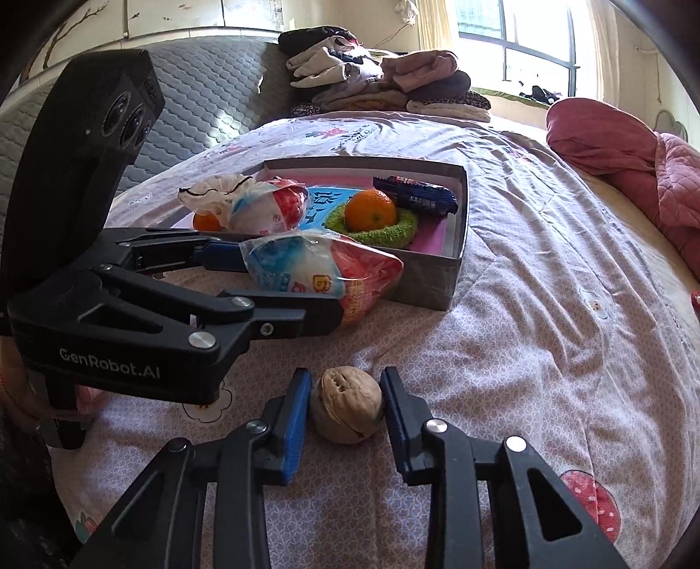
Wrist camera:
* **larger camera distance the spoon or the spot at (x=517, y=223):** No spoon in view.
* **walnut visible:** Yes.
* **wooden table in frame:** No.
